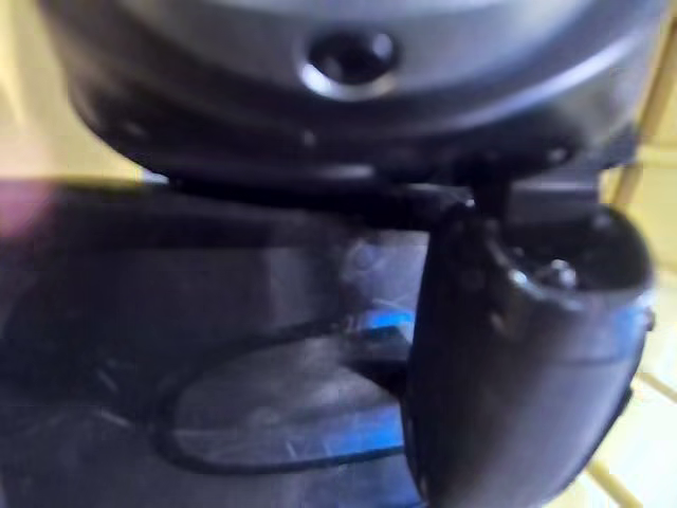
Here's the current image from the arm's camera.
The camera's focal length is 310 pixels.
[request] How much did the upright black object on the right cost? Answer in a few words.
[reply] Can't tell from the photo
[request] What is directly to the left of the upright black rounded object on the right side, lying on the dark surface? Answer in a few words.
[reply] A loop of black cable
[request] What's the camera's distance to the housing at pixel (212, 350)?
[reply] 3.4 inches
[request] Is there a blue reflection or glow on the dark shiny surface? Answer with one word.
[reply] Yes
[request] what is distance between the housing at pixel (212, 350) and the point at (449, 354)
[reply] 2.5 inches
